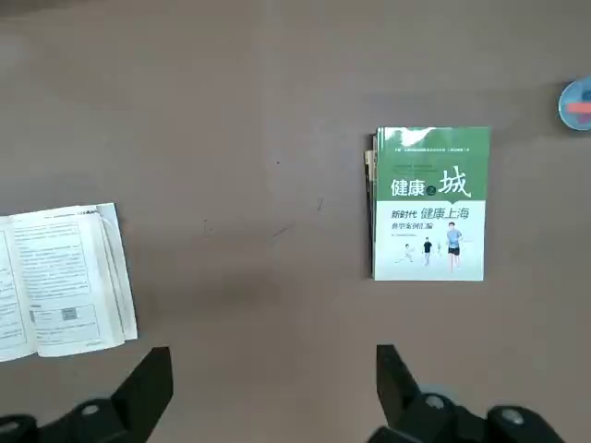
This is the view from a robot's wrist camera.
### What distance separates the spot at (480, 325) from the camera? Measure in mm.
617

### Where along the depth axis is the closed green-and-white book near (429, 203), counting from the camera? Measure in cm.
55.7

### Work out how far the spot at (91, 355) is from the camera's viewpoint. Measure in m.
0.628

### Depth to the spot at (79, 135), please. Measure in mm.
587

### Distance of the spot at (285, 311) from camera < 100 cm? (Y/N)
Y.

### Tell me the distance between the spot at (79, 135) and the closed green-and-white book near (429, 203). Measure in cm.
57.9

